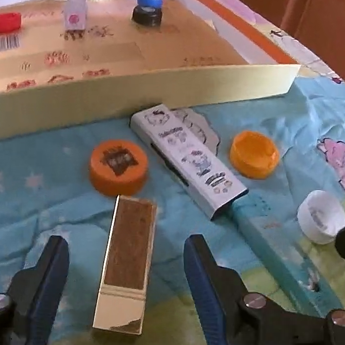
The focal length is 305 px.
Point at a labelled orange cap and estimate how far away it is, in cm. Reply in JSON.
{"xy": [117, 167], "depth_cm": 14.9}
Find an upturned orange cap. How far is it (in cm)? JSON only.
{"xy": [255, 155], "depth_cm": 17.0}
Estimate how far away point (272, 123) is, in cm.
19.9
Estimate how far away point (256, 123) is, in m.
0.201
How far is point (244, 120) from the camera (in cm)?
20.3
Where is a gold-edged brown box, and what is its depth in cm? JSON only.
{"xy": [129, 254], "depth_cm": 11.5}
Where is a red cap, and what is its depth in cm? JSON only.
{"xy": [6, 22], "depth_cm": 23.8}
